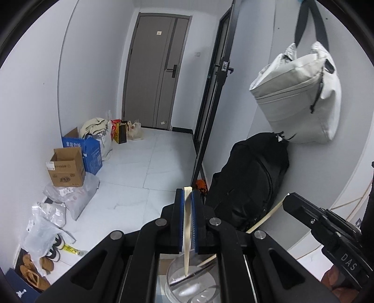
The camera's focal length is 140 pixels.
Along the camera's viewing axis, the surface at x=200, y=103 is 7 ft out.
The surface at x=115, y=175 is at a depth of 4 ft.
The surface at x=214, y=126 appears at a camera distance of 4 ft.
